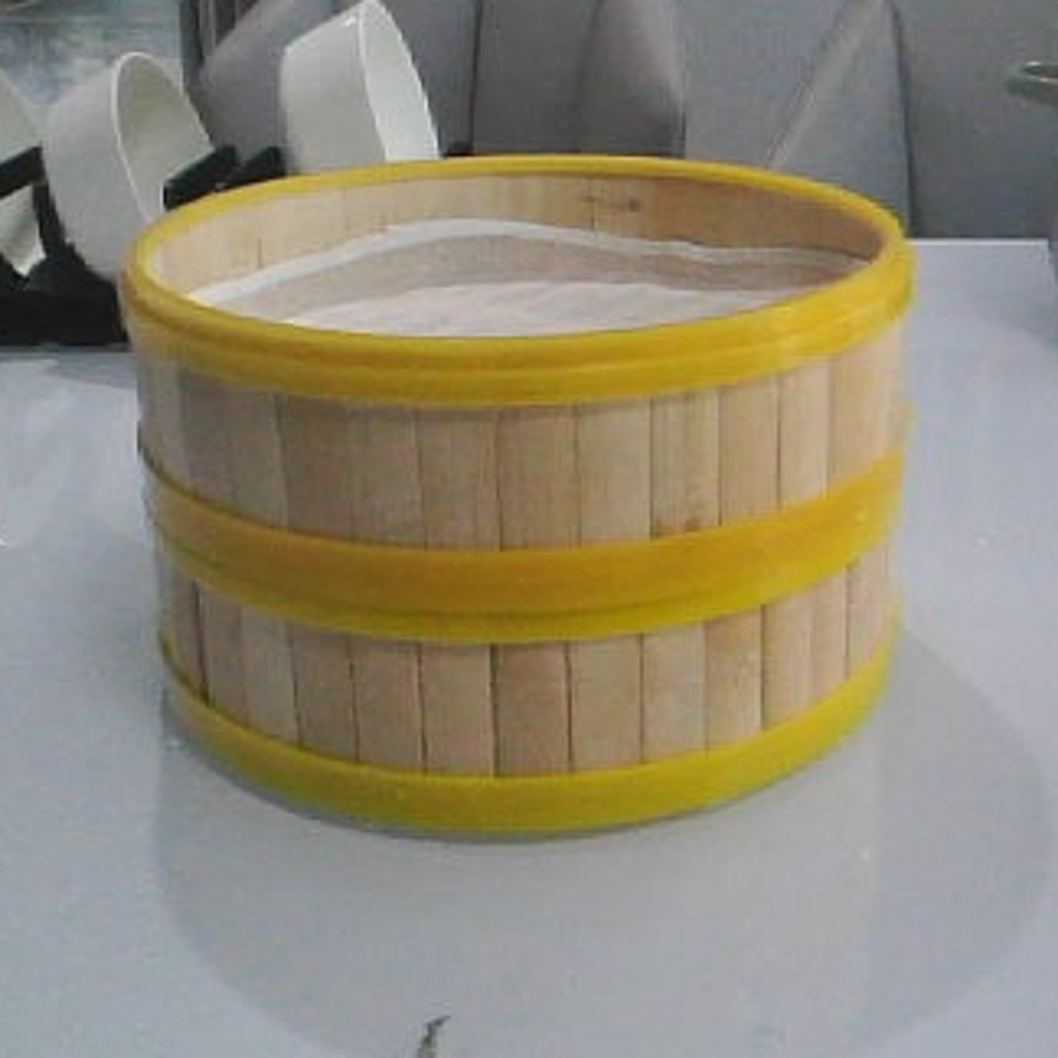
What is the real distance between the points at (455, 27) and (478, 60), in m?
0.042
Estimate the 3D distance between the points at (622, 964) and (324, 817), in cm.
9.3
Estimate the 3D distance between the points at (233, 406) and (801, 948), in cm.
18.3
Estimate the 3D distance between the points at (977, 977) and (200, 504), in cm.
21.7
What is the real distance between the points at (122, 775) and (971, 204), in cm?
79.7
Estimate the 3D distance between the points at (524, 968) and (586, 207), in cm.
28.8
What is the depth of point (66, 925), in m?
0.375
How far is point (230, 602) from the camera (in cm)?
40.5
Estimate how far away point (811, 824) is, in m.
0.413
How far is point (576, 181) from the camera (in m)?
0.553
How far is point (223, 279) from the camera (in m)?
0.496
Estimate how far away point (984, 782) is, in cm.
42.9
